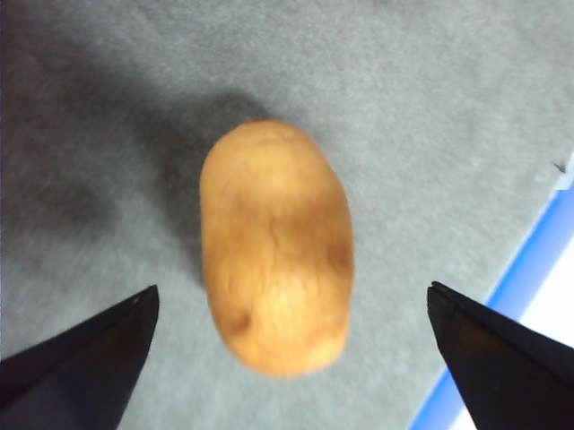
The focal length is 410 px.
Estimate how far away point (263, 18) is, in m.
0.174
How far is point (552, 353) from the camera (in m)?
0.086
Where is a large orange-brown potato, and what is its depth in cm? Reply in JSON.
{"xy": [278, 233], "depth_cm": 13.0}
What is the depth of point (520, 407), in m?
0.090
